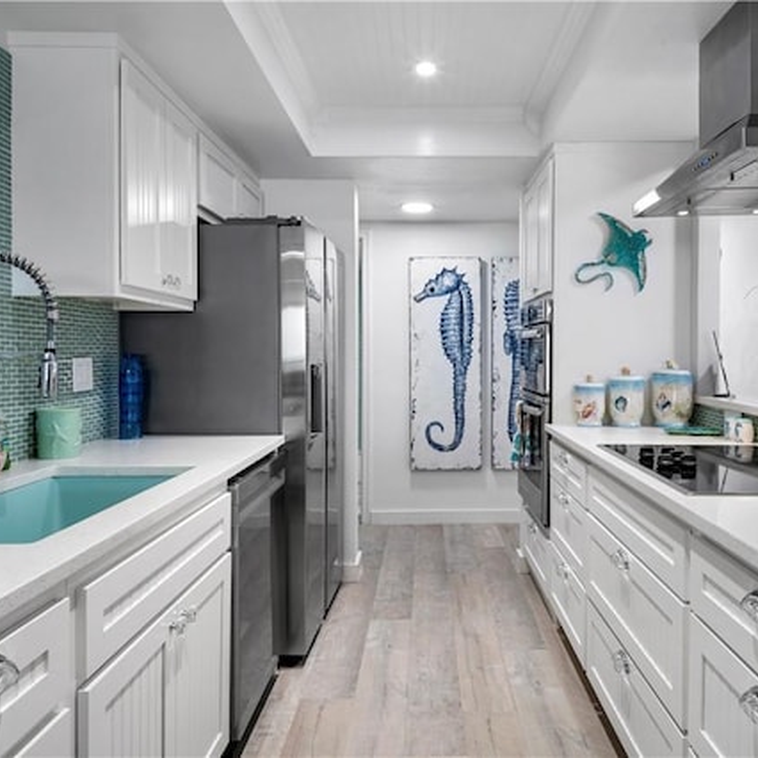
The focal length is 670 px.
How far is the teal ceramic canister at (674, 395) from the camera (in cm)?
301.8
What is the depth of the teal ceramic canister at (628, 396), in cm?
306.2
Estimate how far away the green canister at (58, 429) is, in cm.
206.4
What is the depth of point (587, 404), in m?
3.082
